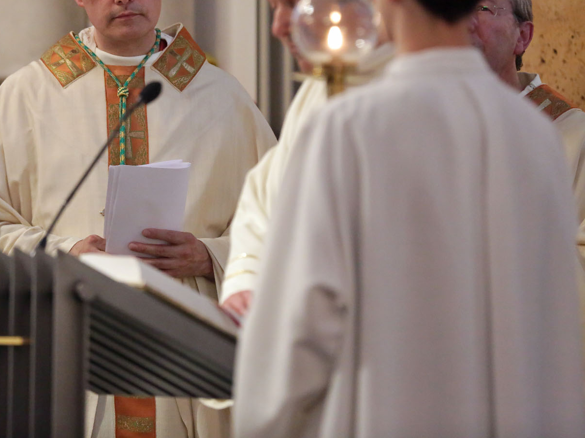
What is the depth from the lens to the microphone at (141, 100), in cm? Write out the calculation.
Edge pixels: (160, 83), (35, 249)
Physical size across the view ≈ 43.3 cm
Apparent size = √((160 − 35)² + (249 − 83)²) = 208 px
Focal length ≈ 2250 px
Distance from the camera = focal length × physical size ÷ apparent size = 2250 × 43.3 ÷ 208 = 468.4 cm
